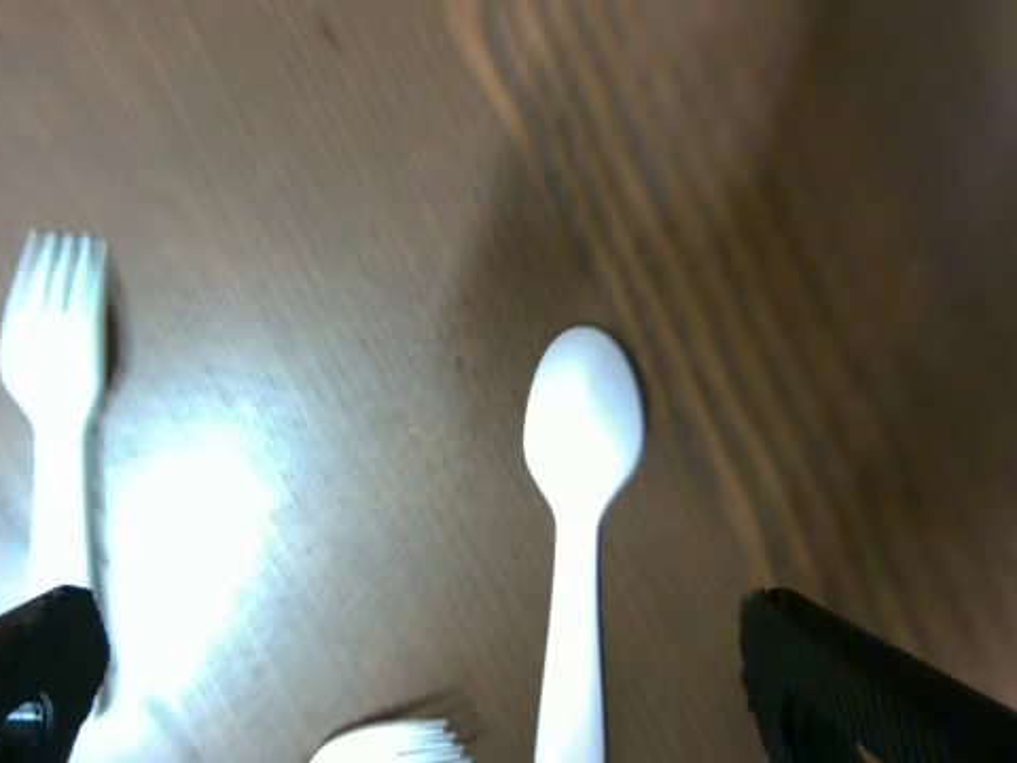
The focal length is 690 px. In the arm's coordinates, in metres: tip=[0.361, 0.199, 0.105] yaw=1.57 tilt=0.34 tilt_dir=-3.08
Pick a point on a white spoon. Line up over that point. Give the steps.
White spoon: at (585, 405)
Spot straight below the gripper: (418, 450)
Error right in the image ≈ 0.048 m
Error up in the image ≈ 0.015 m
Image right, in the arm's axes = (cos(yaw), sin(yaw)) = (cos(1.57), sin(1.57)) = (0.001, 1.000)
Image up, in the arm's axes = (-sin(yaw), cos(yaw)) = (-1.000, 0.001)
Move = error right × image right + error up × image up = 0.048 × (0.001, 1.000) + 0.015 × (-1.000, 0.001) = (-0.015, 0.048) m
Goal = tip + move = (0.361, 0.199) + (-0.015, 0.048) = (0.346, 0.247) m
Length of the move = √((-0.015)² + 0.048²) = 0.050 m
Lined up to begin with (within 0.02 m)? 0.050 ≥ 0.02, so no
